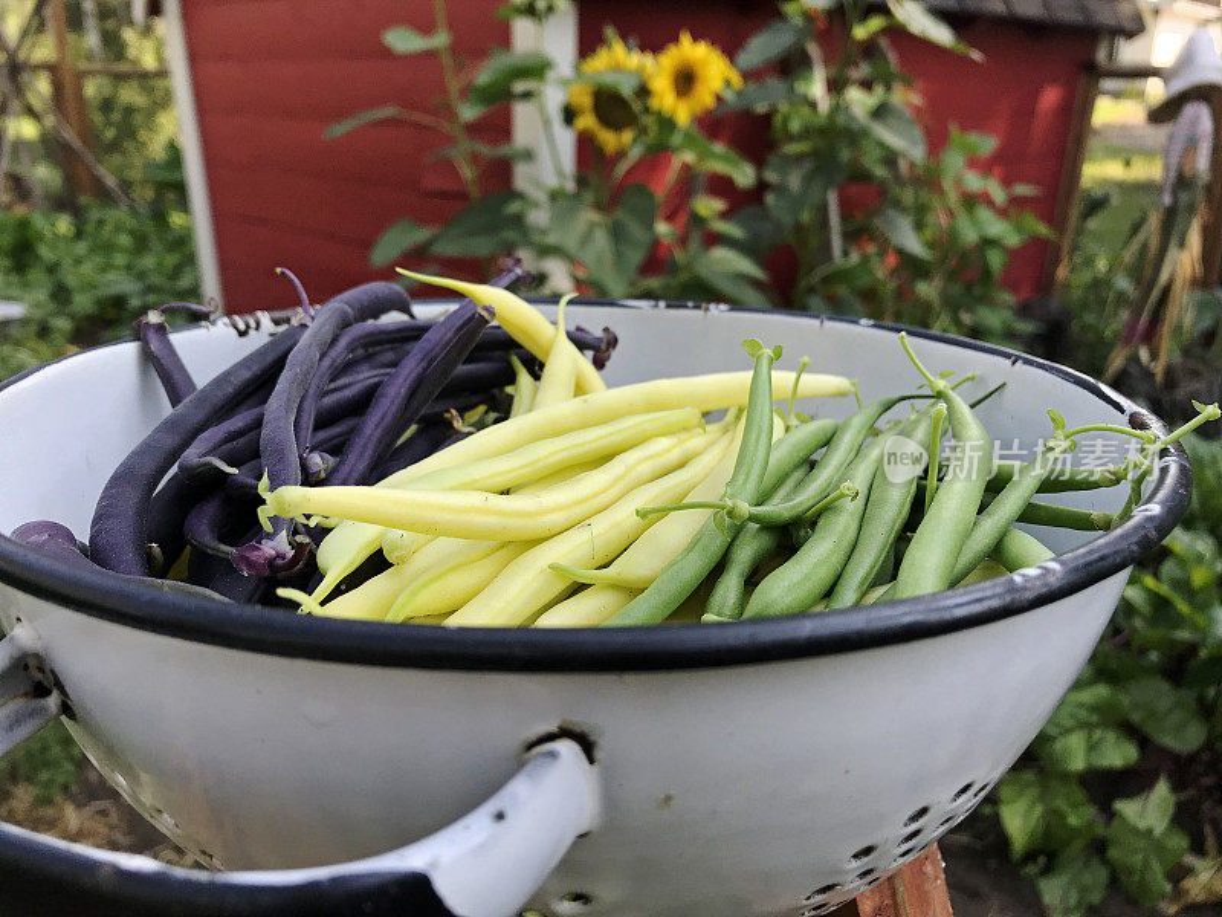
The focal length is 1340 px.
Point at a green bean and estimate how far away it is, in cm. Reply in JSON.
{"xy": [709, 532], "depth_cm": 29.8}
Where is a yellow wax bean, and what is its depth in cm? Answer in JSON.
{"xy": [562, 422], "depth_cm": 35.8}
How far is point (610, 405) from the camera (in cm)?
36.3
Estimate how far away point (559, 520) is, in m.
0.308
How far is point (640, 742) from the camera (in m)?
0.235
